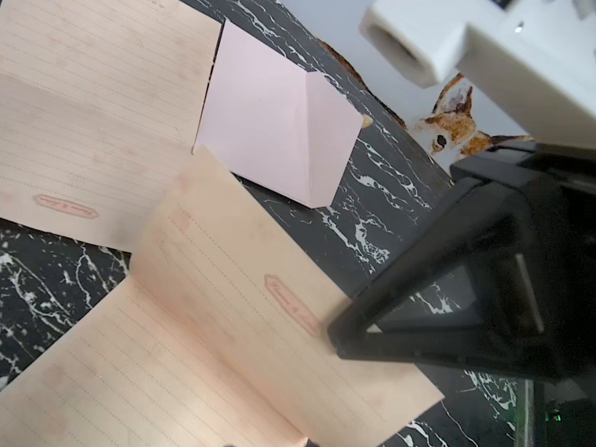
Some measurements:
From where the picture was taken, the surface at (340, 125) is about 390 millimeters away.
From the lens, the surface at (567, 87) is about 96 millimeters away.
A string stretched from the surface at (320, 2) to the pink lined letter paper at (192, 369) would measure 535 millimeters.
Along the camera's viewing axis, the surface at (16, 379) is 150 millimeters out.
